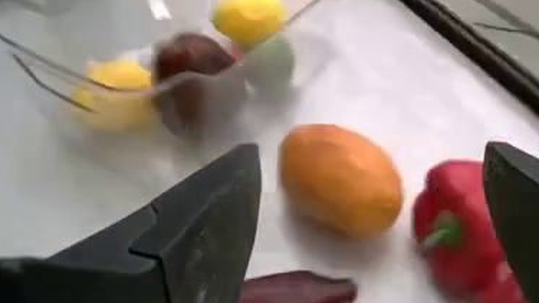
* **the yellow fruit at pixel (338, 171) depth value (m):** 0.27
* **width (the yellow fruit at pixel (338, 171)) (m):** 0.08
